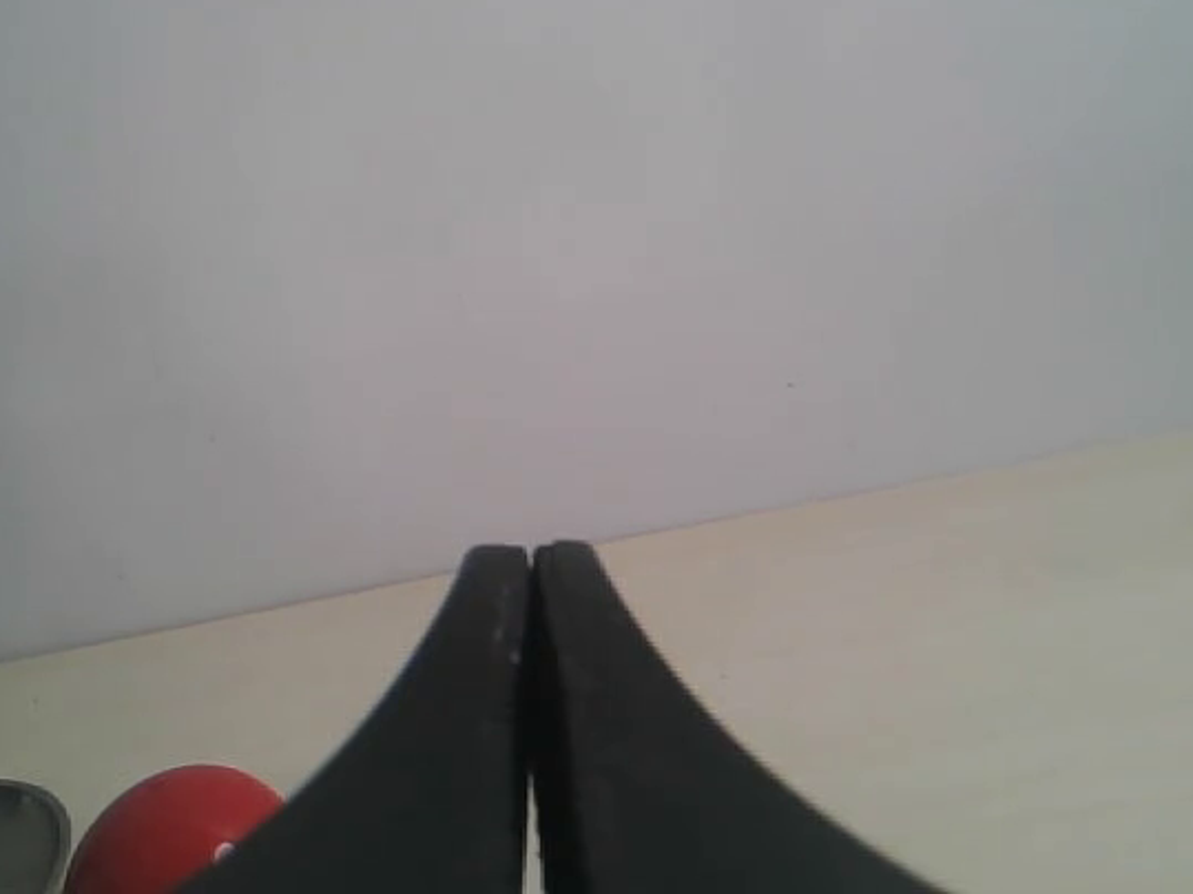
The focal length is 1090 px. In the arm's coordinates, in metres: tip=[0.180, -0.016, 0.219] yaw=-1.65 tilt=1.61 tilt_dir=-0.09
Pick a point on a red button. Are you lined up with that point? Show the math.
Red button: at (169, 824)
Going straight down, the gripper lands: below the picture
Offset right in the picture ≈ -0.177 m
Offset up in the picture ≈ 0.232 m
Picture right, in the arm's axes = (cos(yaw), sin(yaw)) = (cos(-1.65), sin(-1.65)) = (-0.079, -0.997)
Picture up, in the arm's axes = (-sin(yaw), cos(yaw)) = (0.997, -0.079)
Move = offset right · picture right + offset up · picture up = -0.177 · (-0.079, -0.997) + 0.232 · (0.997, -0.079) = (0.245, 0.158) m
New position = tip + move = (0.180, -0.016) + (0.245, 0.158) = (0.425, 0.142) m
Distance to move = √(0.245² + 0.158²) = 0.292 m
Lined up (within 0.02 m)? 0.292 ≥ 0.02, so no
